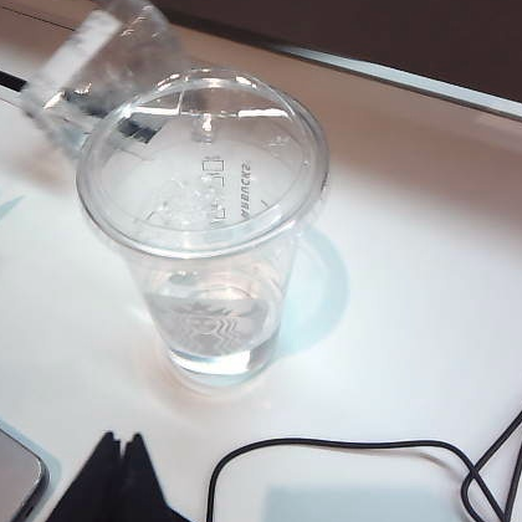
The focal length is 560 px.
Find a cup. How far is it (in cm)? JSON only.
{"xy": [203, 172], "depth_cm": 21.0}
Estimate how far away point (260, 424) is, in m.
0.297
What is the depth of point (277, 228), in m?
0.194
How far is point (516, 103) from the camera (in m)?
0.403
